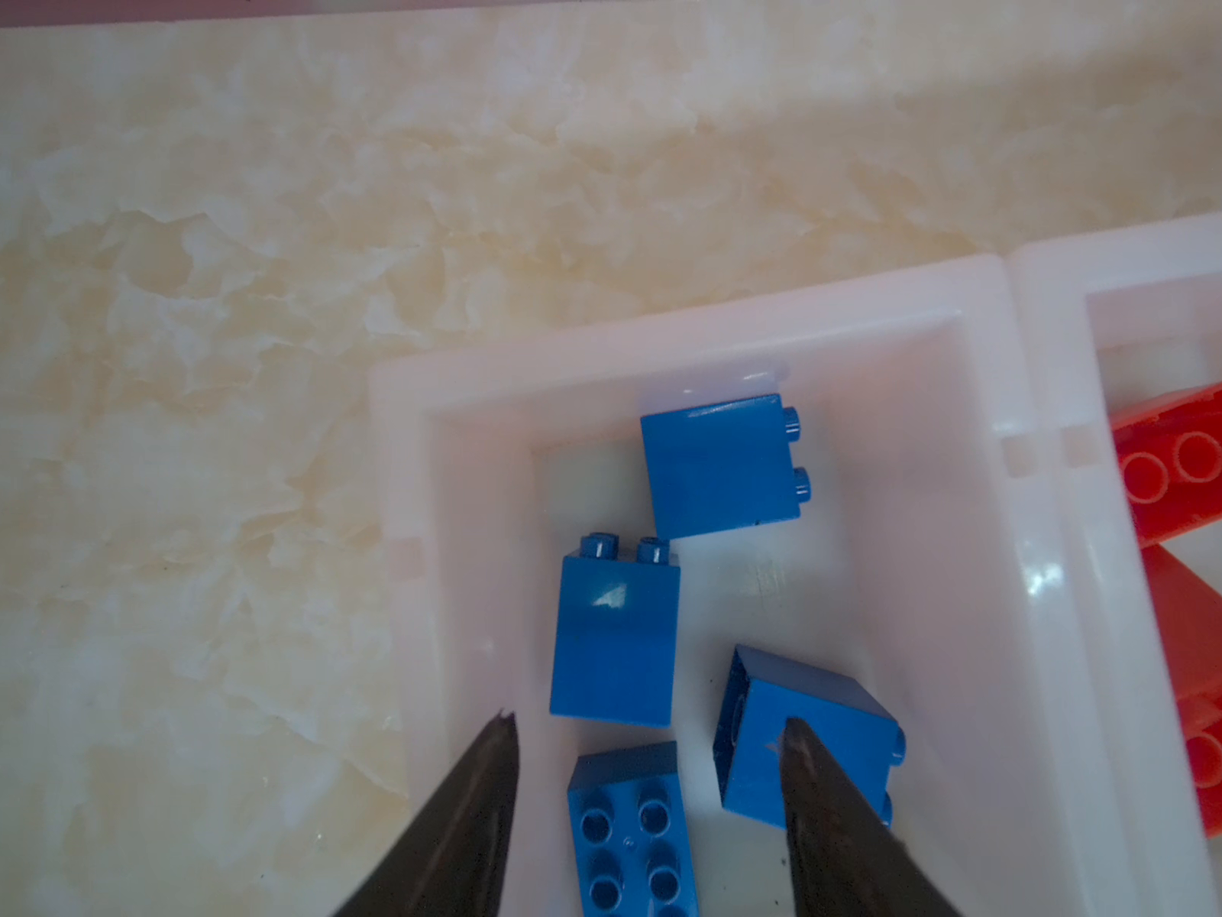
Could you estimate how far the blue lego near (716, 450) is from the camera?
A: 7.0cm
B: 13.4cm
B
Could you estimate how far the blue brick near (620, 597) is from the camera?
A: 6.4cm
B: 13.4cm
B
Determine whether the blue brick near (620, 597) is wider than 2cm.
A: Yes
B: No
A
